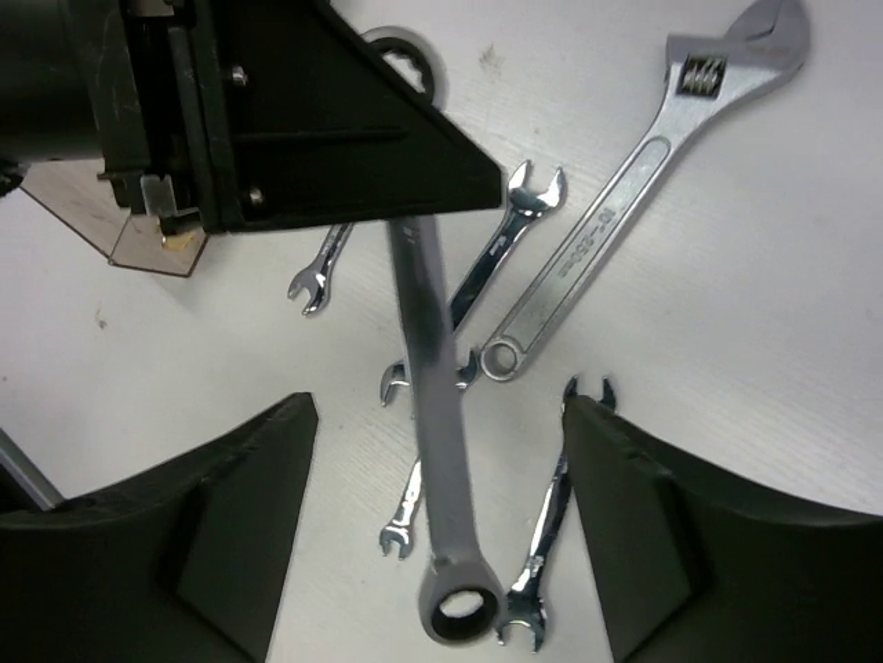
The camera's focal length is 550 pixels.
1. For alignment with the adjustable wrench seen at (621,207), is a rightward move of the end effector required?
Yes.
